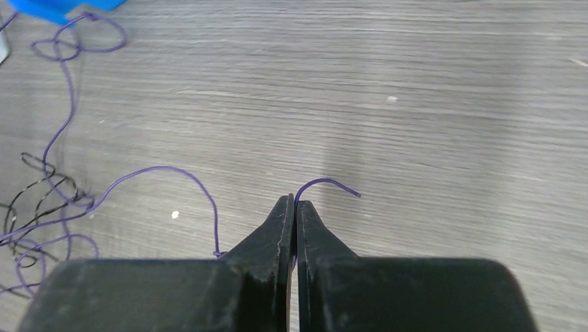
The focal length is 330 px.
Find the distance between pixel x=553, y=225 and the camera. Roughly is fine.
Close to 17 centimetres.

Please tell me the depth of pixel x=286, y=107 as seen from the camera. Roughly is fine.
Estimated at 21 centimetres.

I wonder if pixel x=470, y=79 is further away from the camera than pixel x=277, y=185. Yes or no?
No

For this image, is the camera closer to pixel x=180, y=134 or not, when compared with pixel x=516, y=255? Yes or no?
No

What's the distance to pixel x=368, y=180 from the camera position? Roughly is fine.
Maybe 20 centimetres.

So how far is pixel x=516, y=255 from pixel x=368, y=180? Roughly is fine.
~9 centimetres

